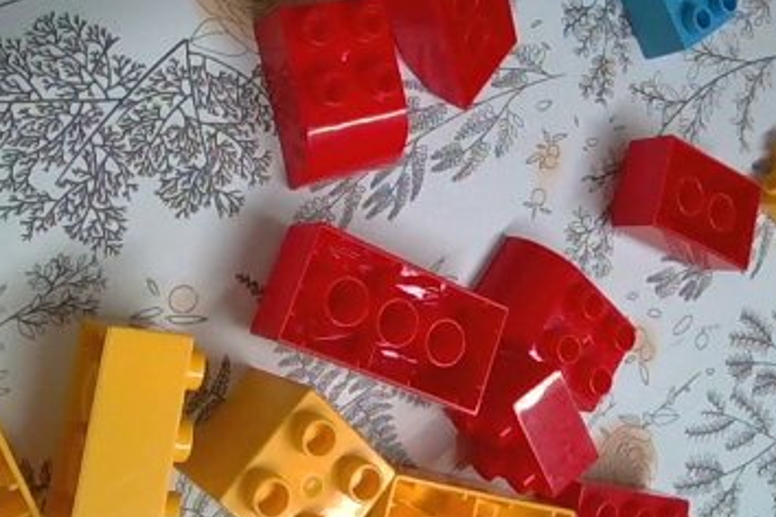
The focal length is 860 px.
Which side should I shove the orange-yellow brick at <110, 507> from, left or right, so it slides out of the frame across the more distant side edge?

Left.

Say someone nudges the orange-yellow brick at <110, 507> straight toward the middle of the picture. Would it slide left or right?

Right.

